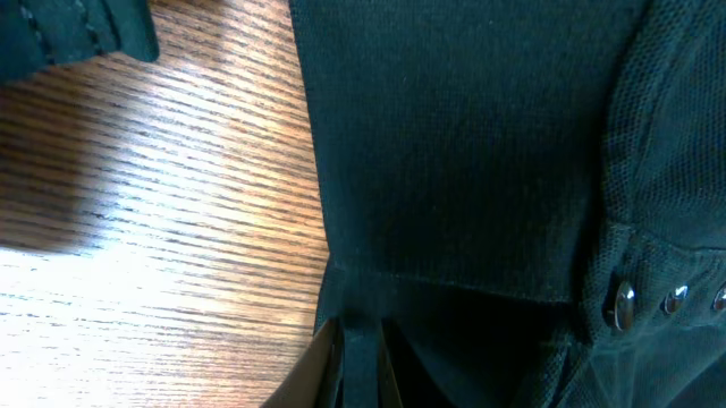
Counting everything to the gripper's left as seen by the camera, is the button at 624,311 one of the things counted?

no

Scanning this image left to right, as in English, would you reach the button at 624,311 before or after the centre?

after

